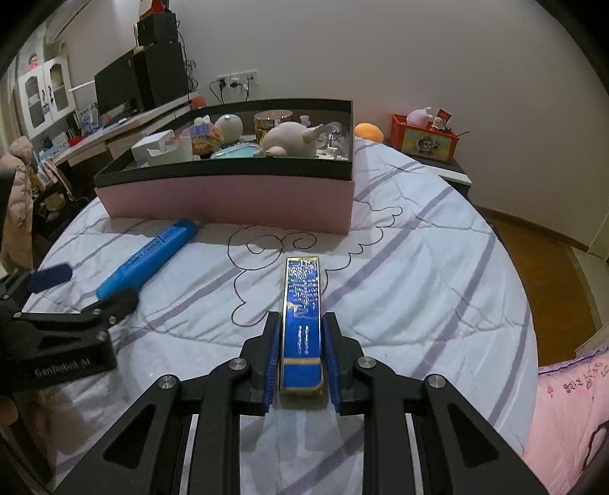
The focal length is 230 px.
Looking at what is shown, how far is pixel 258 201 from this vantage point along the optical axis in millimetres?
164

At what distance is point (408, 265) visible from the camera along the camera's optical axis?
14.6 centimetres

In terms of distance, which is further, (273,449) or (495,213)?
(495,213)

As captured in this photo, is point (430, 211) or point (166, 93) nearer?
point (430, 211)

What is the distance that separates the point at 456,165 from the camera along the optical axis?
91.7cm

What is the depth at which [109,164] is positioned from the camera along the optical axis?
0.636 ft

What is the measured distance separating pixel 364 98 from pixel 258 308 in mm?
1255

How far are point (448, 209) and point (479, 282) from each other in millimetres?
85

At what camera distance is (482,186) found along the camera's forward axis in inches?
44.85

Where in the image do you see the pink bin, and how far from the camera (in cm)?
(228,198), 16.6 cm

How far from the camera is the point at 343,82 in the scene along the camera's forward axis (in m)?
0.92

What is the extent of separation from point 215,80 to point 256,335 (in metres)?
1.42

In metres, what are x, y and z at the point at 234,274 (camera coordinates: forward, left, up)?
(0.149, 0.043, -0.009)

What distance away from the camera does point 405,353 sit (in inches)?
4.23

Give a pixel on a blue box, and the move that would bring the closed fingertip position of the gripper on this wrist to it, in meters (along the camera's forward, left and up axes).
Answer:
(302, 324), offset (-0.017, 0.000, 0.006)

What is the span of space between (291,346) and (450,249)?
13.7cm

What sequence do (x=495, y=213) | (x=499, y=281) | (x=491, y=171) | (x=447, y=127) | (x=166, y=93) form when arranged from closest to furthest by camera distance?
(x=499, y=281) < (x=166, y=93) < (x=447, y=127) < (x=491, y=171) < (x=495, y=213)

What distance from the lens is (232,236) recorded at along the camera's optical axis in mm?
174

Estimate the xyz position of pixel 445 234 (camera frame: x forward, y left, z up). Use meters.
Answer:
(0.164, -0.119, 0.021)
